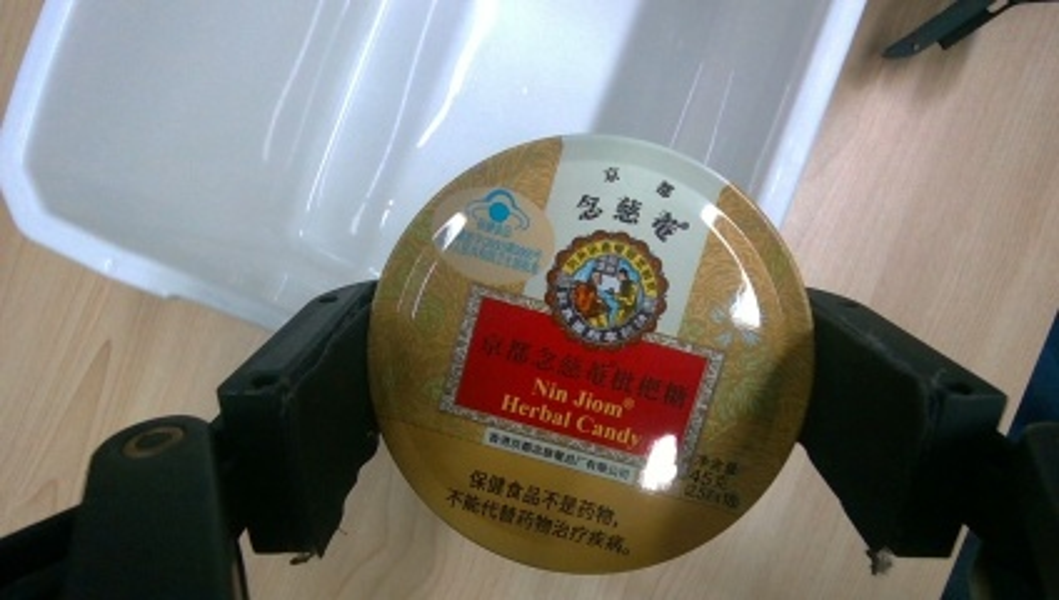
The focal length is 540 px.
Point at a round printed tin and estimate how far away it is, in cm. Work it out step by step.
Pixel: (590, 356)
Edges: (370, 353), (810, 353)
Size in pixels = 810 - 370 = 440 px
Actual size: about 6.9 cm
Distance from the camera = focal length * actual size / size in pixels = 540 * 6.9 / 440 = 8.5 cm
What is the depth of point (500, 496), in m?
0.086
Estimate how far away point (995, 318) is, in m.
0.243
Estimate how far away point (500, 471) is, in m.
0.085
